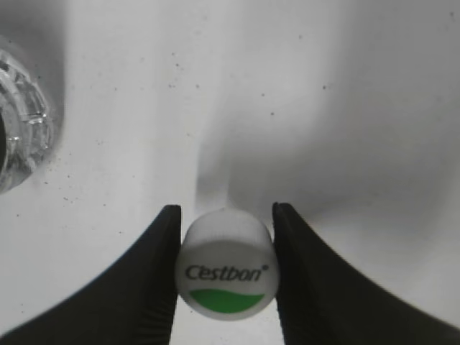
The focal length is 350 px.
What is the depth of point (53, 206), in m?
0.166
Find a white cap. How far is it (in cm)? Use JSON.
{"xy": [226, 269], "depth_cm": 9.8}
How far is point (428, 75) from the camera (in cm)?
10.6
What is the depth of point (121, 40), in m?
0.134
